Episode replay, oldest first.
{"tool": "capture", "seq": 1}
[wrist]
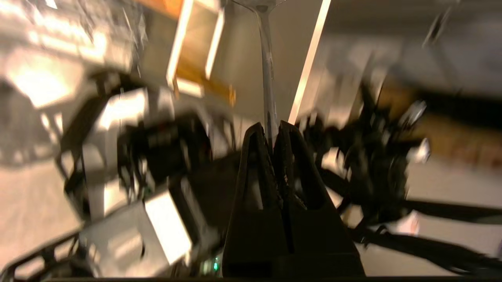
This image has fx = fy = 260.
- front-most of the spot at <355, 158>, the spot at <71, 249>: The spot at <71, 249>.
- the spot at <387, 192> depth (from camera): 55.1 centimeters.
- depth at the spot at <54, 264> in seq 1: 41.0 centimeters.
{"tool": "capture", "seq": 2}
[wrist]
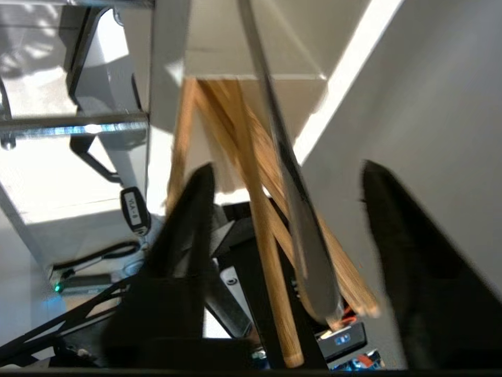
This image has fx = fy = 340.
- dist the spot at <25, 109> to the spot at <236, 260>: 69.0 centimeters.
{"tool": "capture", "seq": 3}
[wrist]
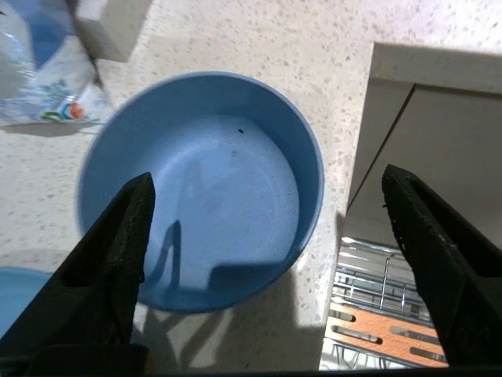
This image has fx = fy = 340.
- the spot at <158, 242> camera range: 20.4 centimeters.
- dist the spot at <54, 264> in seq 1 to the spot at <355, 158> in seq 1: 59.9 centimeters.
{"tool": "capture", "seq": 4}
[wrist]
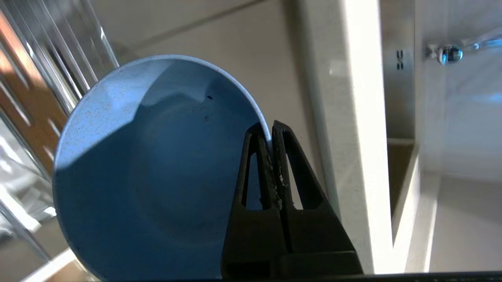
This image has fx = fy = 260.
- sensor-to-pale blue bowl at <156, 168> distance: 18.7 centimeters.
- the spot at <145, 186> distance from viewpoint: 18.6 centimeters.
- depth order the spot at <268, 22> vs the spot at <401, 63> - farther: The spot at <401, 63>.
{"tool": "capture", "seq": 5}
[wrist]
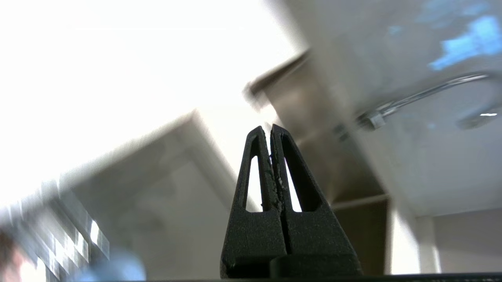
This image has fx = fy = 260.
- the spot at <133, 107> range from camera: 26.3 centimeters.
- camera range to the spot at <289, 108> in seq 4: 31.2 centimeters.
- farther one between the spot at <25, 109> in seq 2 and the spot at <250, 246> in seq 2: The spot at <25, 109> in seq 2.
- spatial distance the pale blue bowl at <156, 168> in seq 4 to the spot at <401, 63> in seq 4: 62.3 centimeters.
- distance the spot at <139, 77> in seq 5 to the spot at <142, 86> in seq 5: 1.1 centimeters.
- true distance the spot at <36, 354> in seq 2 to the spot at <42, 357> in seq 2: 0.8 centimeters.
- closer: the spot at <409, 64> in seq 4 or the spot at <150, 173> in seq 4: The spot at <150, 173> in seq 4.
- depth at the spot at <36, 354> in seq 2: 39.1 centimeters.
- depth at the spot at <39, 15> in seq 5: 22.8 centimeters.
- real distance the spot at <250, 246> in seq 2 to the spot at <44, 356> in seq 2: 27.5 centimeters.
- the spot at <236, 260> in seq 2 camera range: 37.0 centimeters.
